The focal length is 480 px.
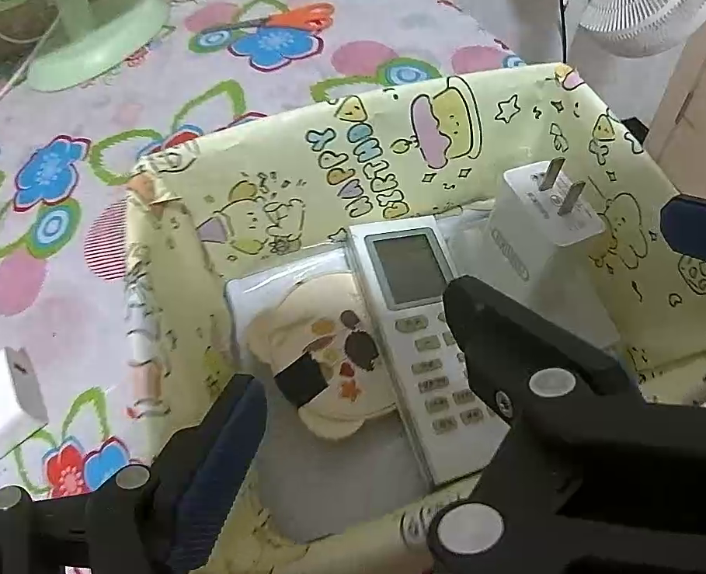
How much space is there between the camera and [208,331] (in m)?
0.190

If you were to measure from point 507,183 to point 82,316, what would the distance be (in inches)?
9.39

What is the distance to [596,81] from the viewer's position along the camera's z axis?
3.282 ft

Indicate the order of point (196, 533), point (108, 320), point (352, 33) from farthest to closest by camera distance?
point (352, 33), point (108, 320), point (196, 533)

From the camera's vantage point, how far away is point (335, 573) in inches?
3.80

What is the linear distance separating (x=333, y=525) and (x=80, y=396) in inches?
5.92

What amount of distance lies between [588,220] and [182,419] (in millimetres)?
152

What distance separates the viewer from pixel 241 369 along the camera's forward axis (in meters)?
0.213

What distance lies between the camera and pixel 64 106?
358 mm

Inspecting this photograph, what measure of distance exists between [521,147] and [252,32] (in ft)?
0.961

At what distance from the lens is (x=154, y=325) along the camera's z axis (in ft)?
0.452

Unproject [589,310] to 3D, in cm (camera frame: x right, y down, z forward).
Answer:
(10.1, 1.1, 18.8)

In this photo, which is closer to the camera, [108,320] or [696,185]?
[108,320]

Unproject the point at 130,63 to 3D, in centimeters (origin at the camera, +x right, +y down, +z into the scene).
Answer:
(-21.6, -20.3, 38.0)

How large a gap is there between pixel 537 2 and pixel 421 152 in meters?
0.745

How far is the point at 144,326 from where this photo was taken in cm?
13.3

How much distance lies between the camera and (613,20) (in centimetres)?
52.7

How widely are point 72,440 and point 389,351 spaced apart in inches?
6.89

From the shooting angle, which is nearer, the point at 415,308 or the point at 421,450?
the point at 421,450

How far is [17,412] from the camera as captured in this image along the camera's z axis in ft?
0.645

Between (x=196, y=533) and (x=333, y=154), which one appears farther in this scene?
(x=333, y=154)

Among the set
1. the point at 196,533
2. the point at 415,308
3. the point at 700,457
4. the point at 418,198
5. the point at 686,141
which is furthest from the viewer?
the point at 686,141

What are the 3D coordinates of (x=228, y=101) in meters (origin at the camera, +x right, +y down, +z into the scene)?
(-0.097, -0.137, 0.333)
